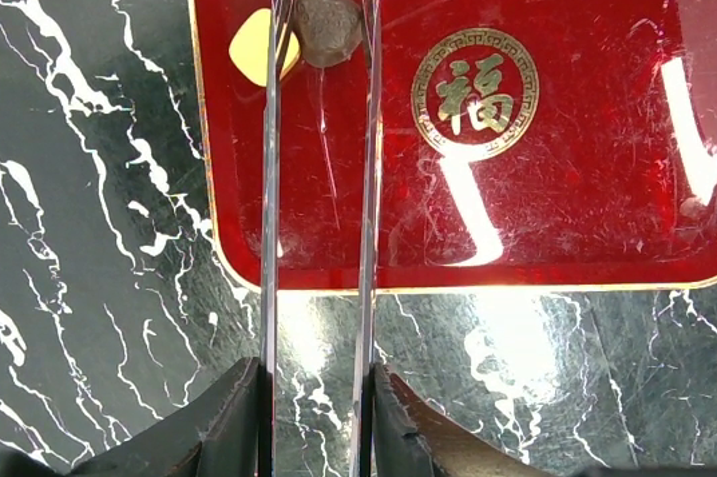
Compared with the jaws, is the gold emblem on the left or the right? right
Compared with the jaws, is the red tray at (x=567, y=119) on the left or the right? right
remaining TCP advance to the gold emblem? 0.141 metres
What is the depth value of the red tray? 0.229 metres
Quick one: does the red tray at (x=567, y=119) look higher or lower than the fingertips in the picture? higher
